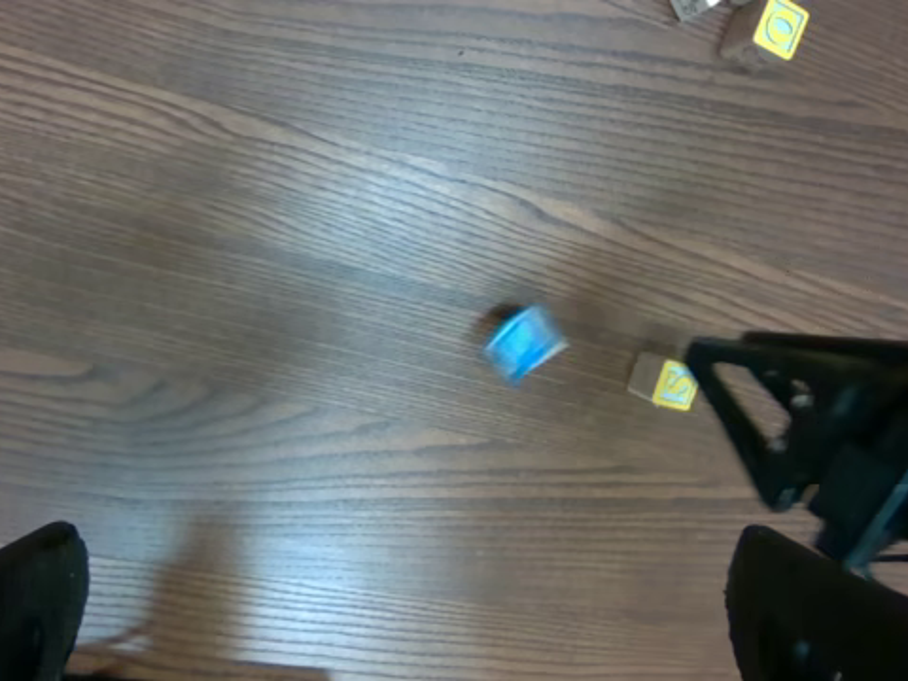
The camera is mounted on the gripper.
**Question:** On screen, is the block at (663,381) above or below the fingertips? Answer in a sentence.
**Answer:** The block at (663,381) appears above the fingertips in the shot.

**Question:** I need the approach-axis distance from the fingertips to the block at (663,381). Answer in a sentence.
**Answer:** The forward offset of the block at (663,381) from the gripper's fingertips along the tool axis is 0.274 m.

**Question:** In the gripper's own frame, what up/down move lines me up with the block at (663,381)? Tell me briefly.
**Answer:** It's 0.125 m down in the gripper's frame.

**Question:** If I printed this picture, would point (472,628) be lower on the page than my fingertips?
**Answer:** Yes.

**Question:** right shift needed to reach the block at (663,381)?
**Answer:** Yes.

